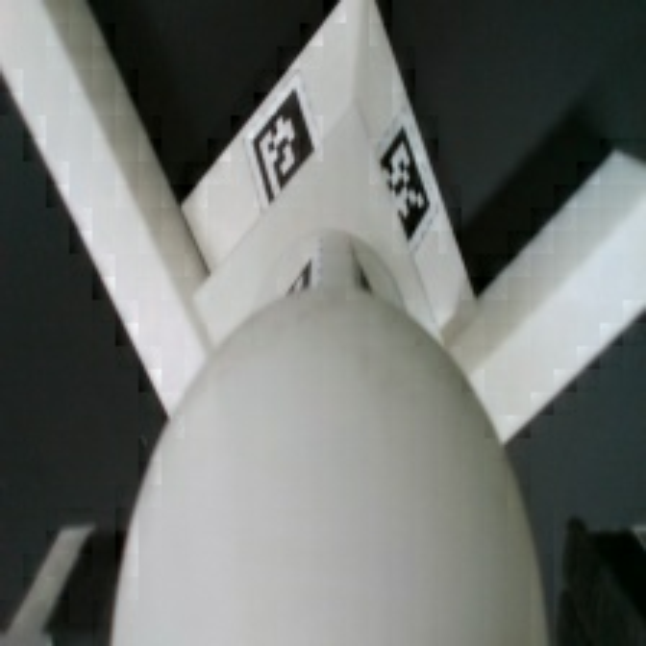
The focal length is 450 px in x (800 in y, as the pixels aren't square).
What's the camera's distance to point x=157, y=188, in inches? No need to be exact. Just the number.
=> 7
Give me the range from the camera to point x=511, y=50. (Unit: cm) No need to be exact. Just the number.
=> 18
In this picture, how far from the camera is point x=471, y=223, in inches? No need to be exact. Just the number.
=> 8
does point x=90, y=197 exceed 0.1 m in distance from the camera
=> yes
